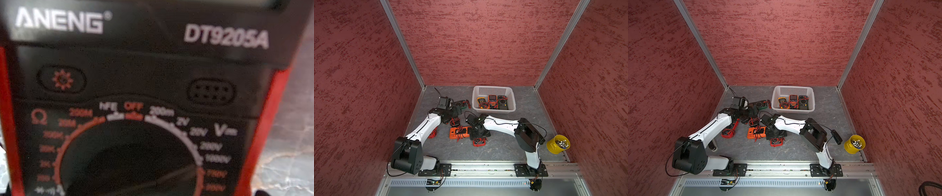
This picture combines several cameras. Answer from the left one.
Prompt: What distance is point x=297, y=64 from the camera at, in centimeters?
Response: around 9.5cm

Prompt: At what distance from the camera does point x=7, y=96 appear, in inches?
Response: around 2.4in

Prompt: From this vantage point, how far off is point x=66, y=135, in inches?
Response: around 2.7in

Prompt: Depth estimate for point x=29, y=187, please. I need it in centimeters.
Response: around 7.6cm

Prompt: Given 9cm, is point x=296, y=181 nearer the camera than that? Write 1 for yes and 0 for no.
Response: 0

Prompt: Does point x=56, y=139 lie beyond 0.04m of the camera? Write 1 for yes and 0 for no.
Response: 1

